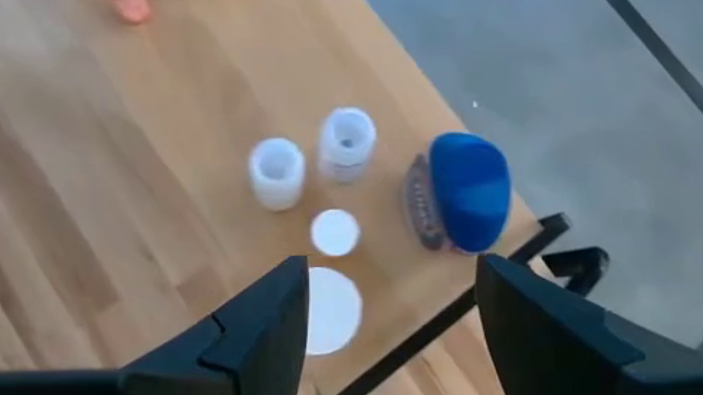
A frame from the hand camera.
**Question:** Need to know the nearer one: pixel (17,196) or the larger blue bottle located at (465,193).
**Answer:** The larger blue bottle located at (465,193) sits closer.

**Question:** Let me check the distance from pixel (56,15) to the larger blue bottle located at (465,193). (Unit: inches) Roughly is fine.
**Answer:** approx 19 in

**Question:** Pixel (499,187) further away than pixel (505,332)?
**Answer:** yes

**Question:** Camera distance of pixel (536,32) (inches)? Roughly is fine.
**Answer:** About 62 in.

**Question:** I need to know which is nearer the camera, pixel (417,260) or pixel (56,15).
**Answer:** Pixel (417,260) is nearer.

